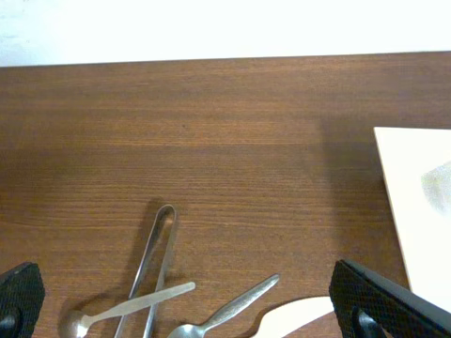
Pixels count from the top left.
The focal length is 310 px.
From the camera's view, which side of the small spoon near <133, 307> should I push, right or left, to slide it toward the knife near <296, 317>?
Left
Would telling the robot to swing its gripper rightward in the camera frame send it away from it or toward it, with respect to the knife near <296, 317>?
Toward it
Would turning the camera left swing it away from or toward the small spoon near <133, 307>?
Toward
